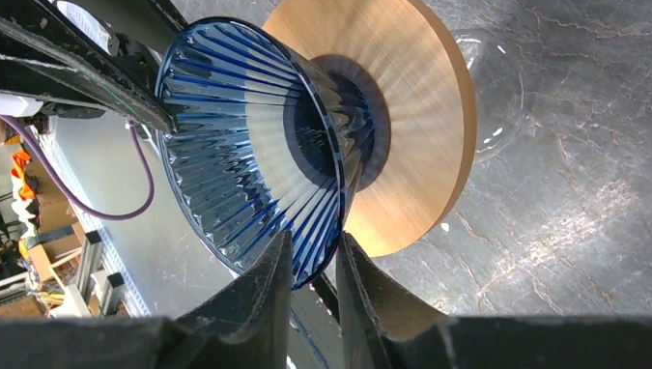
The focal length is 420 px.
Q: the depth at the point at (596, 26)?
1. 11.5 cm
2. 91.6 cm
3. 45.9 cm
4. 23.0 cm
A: 4.
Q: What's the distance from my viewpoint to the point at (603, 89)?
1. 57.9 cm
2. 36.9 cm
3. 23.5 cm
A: 3.
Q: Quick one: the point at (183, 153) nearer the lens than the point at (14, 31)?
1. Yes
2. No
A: 2.
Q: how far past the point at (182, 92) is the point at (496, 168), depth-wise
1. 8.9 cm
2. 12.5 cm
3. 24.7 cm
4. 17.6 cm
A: 2.
